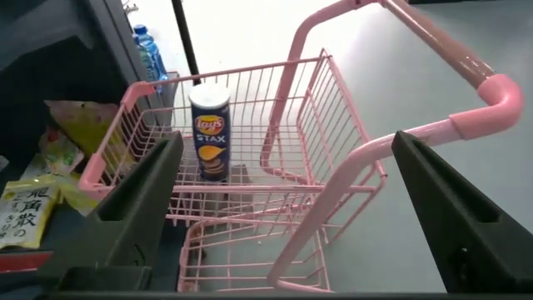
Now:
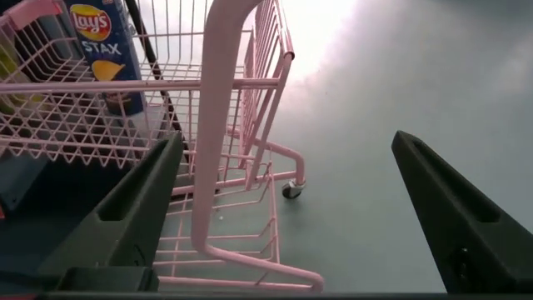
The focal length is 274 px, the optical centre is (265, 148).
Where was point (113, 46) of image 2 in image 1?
[221, 137]
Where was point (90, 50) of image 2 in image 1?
[201, 139]
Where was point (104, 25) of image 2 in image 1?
[219, 125]
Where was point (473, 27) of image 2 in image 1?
[473, 47]
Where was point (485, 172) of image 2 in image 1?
[493, 193]
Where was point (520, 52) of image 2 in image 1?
[518, 73]
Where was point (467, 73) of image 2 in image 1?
[471, 95]
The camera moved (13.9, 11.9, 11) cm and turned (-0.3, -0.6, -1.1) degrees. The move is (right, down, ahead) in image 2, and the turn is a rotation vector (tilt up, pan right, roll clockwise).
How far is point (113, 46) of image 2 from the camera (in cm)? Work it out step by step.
Match in image 1: (221, 137)
Lens distortion: small
With the camera's turn undone = (221, 137) rotated by (0.3, 0.6, 1.1) degrees = (224, 135)
Disparity in x = 224 − 113 = 111 px
Pixels from centre = 224 − 265 = -41 px
Depth = (focal length × move right − pixels from centre × move ahead) ÷ disparity = (274 × 13.9 − (-41) × 11) ÷ 111 = (3808.6 − (-451)) ÷ 111 = 4259.6 ÷ 111 = 38.4 cm
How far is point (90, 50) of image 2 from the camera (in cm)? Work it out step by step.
Match in image 1: (201, 139)
Lens distortion: small
With the camera's turn undone = (201, 139) rotated by (0.3, 0.6, 1.1) degrees = (204, 136)
Disparity in x = 204 − 90 = 114 px
Pixels from centre = 204 − 265 = -61 px
Depth = (focal length × move right − pixels from centre × move ahead) ÷ disparity = (274 × 13.9 − (-61) × 11) ÷ 114 = (3808.6 − (-671)) ÷ 114 = 4479.6 ÷ 114 = 39.3 cm
